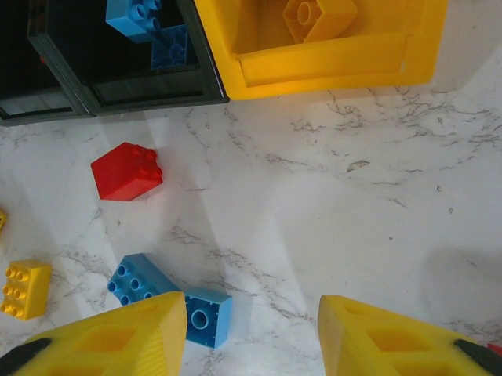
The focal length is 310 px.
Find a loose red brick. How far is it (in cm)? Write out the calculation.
Location: (125, 170)
Edge pixels: (96, 181), (157, 162)
Span in the image = √((157 − 96)² + (181 − 162)²) = 64 px
Actual span ≈ 4.9 cm
Distance from the camera = focal length × actual span / span in the image = 310 × 4.9 / 64 = 23.7 cm
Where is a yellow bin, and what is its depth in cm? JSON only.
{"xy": [329, 66], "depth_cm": 17.6}
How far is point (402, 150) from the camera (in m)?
0.19
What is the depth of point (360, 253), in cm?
19.6
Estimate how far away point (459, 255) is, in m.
0.18
